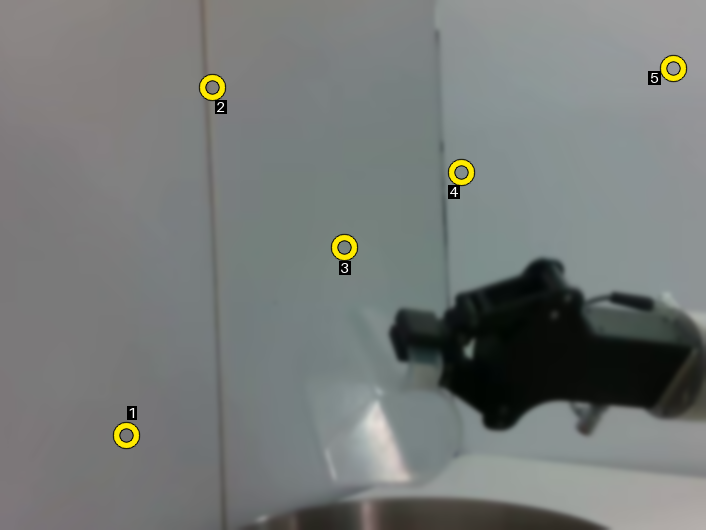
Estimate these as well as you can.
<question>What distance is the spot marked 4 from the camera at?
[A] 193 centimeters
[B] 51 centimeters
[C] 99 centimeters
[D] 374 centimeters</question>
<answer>C</answer>
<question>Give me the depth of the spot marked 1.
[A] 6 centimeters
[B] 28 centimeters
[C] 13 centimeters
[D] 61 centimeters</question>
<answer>D</answer>
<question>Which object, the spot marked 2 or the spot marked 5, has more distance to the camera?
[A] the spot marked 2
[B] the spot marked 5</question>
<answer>B</answer>
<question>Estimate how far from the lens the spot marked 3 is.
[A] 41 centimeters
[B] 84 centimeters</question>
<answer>B</answer>
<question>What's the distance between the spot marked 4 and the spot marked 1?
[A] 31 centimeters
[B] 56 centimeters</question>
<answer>B</answer>
